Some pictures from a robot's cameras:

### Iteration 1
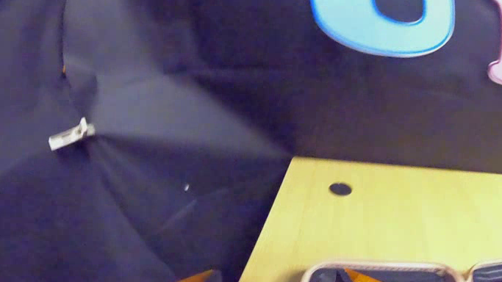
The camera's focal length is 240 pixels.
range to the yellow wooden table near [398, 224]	35.7 centimeters
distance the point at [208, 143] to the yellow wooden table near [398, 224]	45.5 centimeters
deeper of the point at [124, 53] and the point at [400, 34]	the point at [124, 53]

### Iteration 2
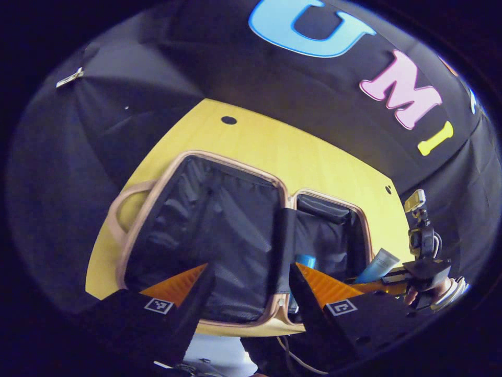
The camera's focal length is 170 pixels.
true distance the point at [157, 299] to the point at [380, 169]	100.3 centimeters

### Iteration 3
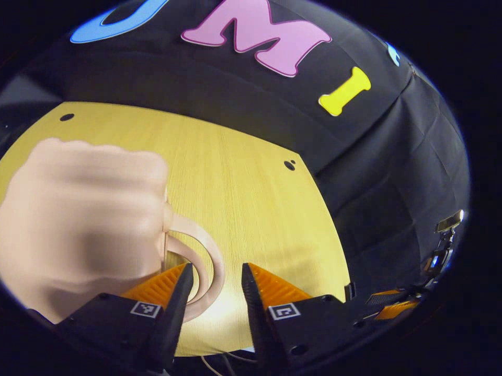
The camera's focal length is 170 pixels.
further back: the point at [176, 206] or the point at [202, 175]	the point at [202, 175]
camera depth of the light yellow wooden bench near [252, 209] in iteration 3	39.6 centimeters
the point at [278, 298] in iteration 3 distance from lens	8.0 centimeters
